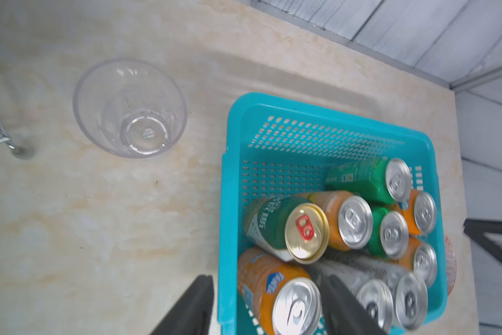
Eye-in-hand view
If the hand keeps moving straight where it points, how far until the fingertips are level with the orange can seen at x=277, y=299? Around 4.5 cm
In the wrist view, how should the gripper be shifted to sit in line with the orange can seen at x=277, y=299? 1.5 cm to the right, 9.0 cm down
